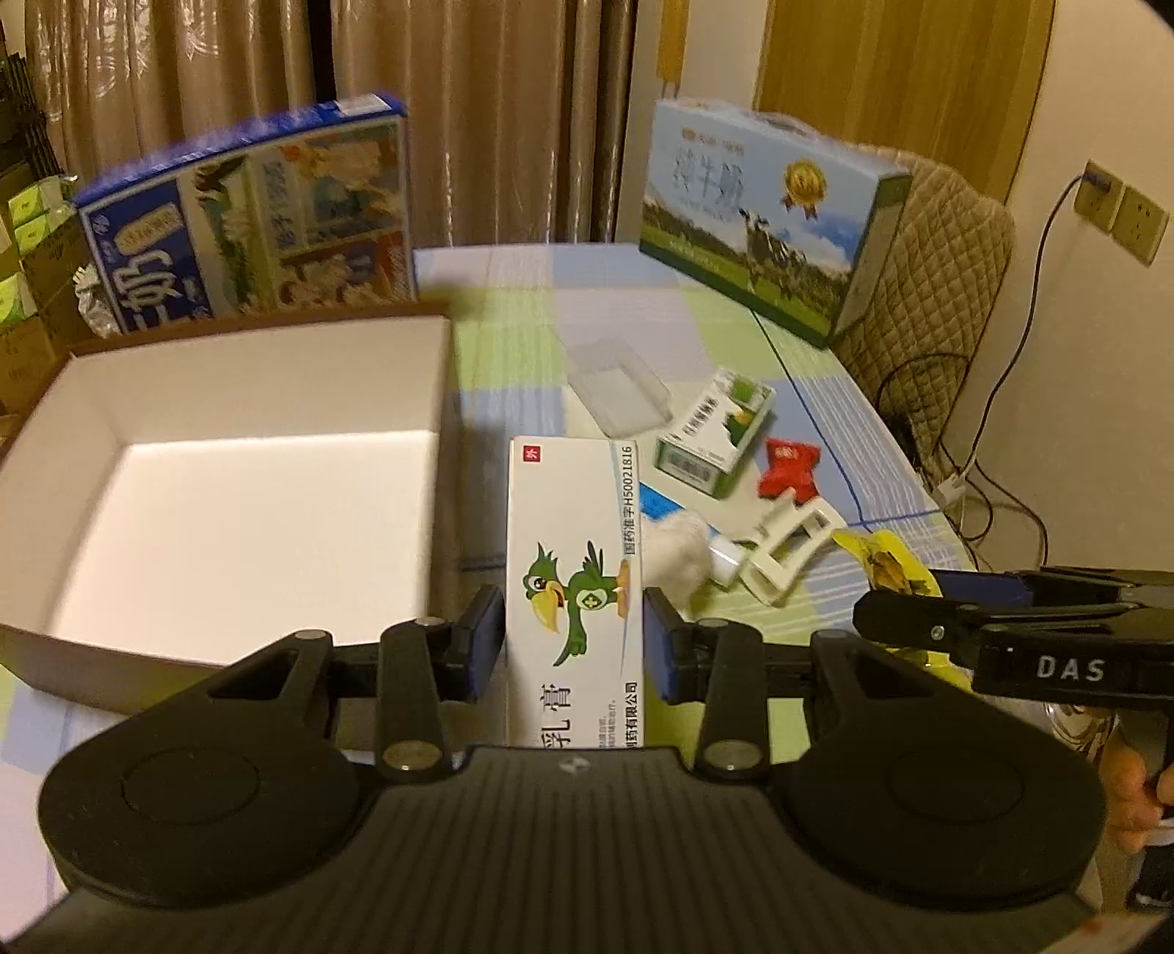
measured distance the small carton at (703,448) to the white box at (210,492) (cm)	37
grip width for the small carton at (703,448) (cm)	6
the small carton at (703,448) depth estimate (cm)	38
